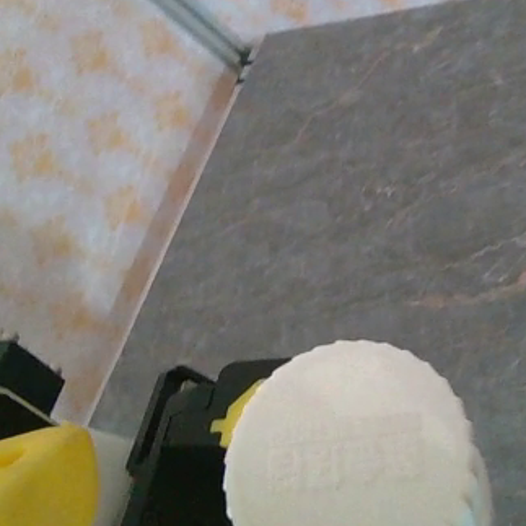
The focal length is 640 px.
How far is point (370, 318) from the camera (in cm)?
53.0
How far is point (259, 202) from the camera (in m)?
0.686
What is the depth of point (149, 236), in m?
0.816
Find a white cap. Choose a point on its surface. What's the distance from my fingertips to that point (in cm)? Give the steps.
Where the fingertips would meet: pixel (357, 457), depth ≈ 9.3 cm
White cap: pixel (357, 487), depth ≈ 9.7 cm
Forward = object depth - fingertip depth = 9.7 - 9.3 = 0.4 cm
Right of the fingertips ≈ 0.0 cm
Down from the fingertips ≈ 0.6 cm
Total distance = sqrt(forward^2 + right^2 + down^2) = sqrt(0.4^2 + 0.0^2 + 0.6^2) = 0.7 cm
